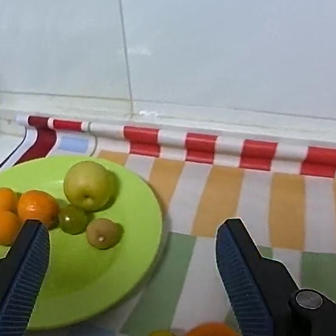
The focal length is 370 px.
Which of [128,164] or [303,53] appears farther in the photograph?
[128,164]

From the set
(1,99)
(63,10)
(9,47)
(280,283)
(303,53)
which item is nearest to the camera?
(280,283)

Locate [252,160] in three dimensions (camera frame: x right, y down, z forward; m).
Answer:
(0.095, -0.008, 0.416)

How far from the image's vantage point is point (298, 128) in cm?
39.7

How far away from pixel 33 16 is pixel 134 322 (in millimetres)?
349

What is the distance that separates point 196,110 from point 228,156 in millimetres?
64

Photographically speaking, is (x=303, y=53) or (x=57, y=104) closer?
(x=303, y=53)

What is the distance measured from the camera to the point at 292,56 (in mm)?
353

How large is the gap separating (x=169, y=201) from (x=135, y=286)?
120 millimetres

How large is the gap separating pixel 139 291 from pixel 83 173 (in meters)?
0.13

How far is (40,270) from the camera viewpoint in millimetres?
105

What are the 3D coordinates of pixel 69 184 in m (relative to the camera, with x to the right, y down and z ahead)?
(-0.095, 0.017, 0.354)

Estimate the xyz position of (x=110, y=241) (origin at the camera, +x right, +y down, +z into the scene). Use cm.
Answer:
(-5.0, 6.6, 32.7)

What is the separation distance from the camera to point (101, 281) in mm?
299

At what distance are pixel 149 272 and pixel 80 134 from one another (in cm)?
21.7

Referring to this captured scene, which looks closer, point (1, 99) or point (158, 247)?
point (158, 247)

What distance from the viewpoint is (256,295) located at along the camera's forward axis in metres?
0.09

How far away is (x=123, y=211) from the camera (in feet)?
1.19

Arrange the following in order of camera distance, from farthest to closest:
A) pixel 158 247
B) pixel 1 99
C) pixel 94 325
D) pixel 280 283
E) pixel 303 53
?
pixel 1 99 > pixel 303 53 > pixel 158 247 > pixel 94 325 > pixel 280 283

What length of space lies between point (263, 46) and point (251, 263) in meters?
0.31

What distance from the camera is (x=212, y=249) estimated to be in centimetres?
33.6

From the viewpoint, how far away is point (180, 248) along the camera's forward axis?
1.112 ft

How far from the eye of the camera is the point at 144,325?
27.6 centimetres
